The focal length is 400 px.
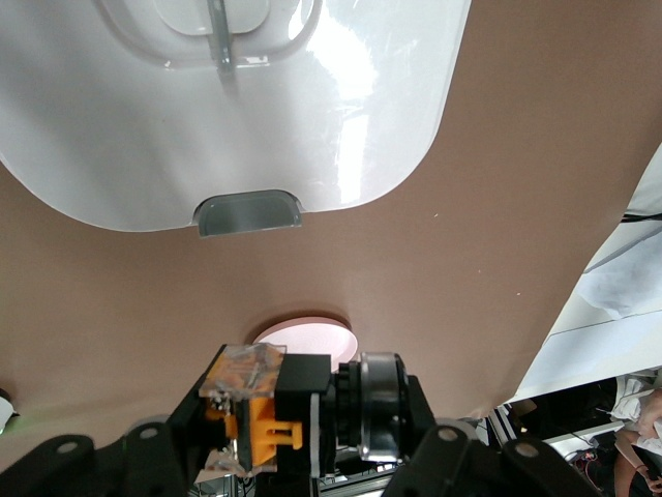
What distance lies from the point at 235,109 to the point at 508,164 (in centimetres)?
37.4

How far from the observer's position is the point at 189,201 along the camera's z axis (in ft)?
0.756

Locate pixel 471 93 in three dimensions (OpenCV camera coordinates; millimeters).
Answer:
(135, -157, 392)

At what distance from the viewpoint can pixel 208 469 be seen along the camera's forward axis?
0.126 metres

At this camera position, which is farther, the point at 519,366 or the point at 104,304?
the point at 519,366

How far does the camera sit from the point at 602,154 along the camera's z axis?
489mm

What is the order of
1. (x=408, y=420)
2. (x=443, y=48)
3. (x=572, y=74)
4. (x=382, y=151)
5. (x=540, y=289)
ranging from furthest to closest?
(x=540, y=289) → (x=572, y=74) → (x=382, y=151) → (x=443, y=48) → (x=408, y=420)

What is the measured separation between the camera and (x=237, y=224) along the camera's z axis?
0.807ft

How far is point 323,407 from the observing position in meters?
0.122

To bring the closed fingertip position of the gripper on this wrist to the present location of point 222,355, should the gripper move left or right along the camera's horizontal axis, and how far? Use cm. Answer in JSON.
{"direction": "left", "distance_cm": 3.0}

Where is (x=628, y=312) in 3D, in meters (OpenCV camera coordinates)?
(0.612, 0.123, 0.826)

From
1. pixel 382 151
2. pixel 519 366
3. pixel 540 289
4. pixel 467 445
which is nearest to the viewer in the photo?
pixel 467 445

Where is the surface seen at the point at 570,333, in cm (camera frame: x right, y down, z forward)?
(50.9, 17.5, 85.8)

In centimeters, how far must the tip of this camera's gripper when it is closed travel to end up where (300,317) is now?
44.7

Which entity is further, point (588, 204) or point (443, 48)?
point (588, 204)

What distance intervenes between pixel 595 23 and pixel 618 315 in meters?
0.685

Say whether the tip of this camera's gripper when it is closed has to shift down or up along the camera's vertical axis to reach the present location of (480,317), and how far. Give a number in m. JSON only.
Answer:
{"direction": "down", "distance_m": 0.054}

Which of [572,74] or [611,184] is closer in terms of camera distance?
[572,74]

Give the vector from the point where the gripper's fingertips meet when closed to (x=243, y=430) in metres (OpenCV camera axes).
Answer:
(-0.017, -0.008, -0.043)

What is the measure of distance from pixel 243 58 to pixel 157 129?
55 mm

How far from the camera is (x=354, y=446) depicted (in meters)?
0.129

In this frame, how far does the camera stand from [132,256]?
0.455 meters

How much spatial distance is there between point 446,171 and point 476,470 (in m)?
0.396

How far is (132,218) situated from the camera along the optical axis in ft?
0.761

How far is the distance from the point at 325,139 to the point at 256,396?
0.472 ft

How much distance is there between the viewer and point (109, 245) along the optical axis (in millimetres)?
438

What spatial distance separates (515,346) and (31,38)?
902mm
